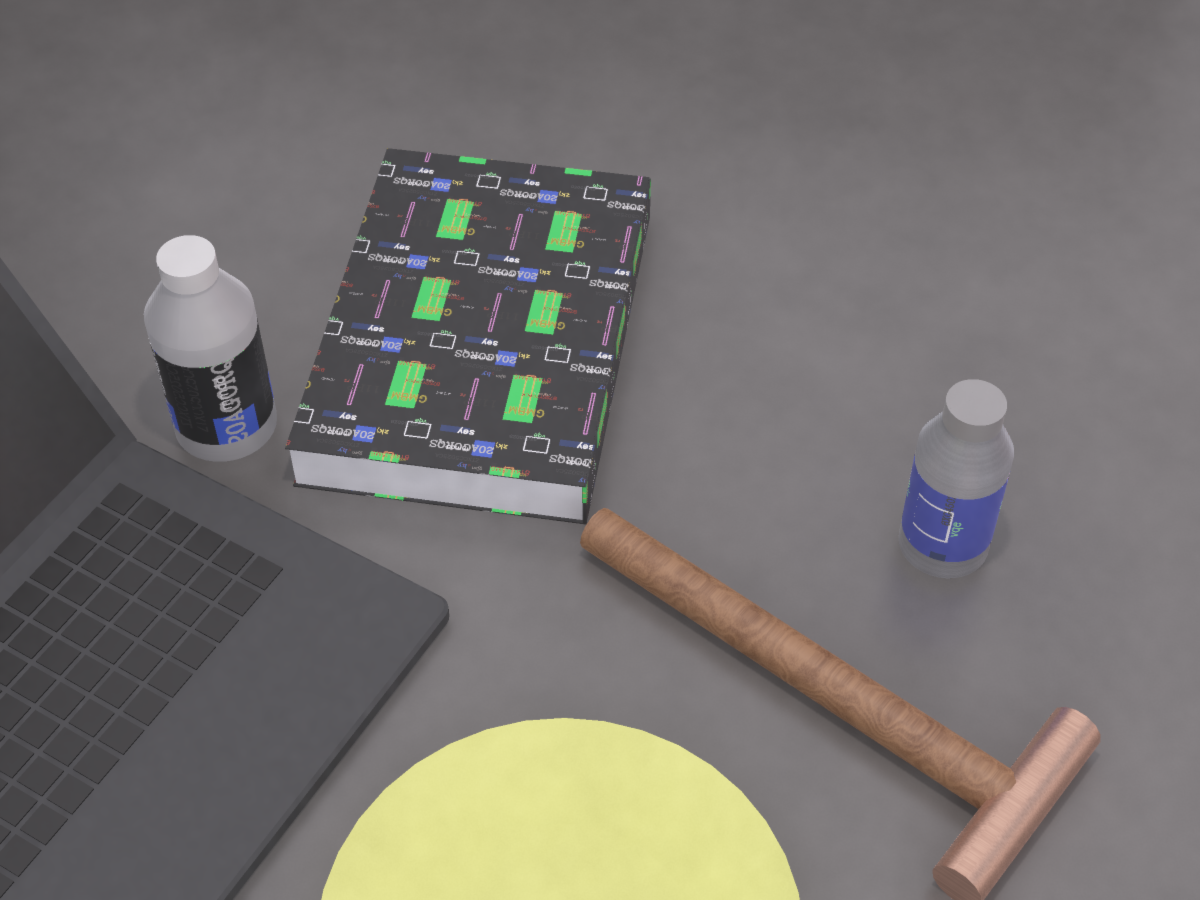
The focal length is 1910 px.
What's the distance from my viewpoint to the bottle near column 957, row 482? Answer: 95.6 centimetres
Report the depth value at the hammer near column 871, row 709. Answer: 94.1 centimetres
Compute the depth of the book near column 476, row 337 in camera coordinates. Answer: 108.2 centimetres
what depth is the spot at column 1042, row 833 at Answer: 92.5 centimetres
